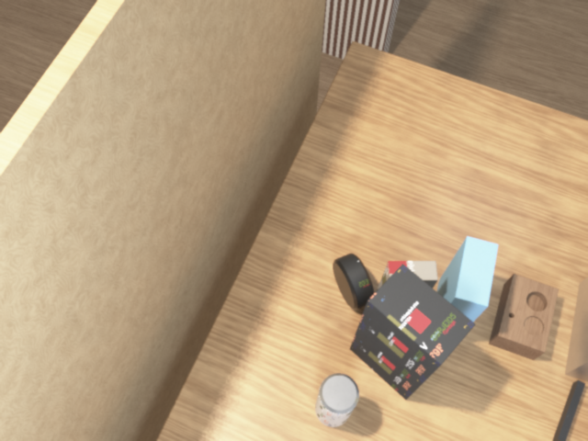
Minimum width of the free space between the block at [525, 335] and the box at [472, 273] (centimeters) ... 5.1
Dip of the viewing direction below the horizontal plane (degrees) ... 65
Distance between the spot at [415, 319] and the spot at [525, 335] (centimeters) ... 28.1
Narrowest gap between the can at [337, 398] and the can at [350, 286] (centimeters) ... 12.2
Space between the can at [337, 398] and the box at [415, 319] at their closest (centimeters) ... 5.9
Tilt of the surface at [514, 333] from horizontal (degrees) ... 0
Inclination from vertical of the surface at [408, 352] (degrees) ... 0
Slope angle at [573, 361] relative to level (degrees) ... 90
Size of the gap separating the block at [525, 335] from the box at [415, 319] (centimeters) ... 9.8
